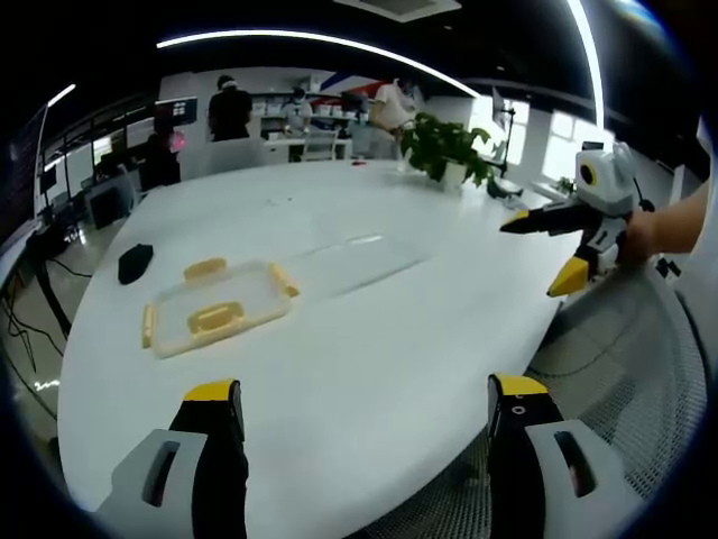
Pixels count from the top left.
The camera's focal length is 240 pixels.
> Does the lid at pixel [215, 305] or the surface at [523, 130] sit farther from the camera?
surface at [523, 130]
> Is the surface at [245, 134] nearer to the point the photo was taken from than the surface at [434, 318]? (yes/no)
no
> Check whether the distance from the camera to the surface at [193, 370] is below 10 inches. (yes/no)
yes
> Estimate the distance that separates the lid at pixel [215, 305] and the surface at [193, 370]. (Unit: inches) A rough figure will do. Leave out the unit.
3
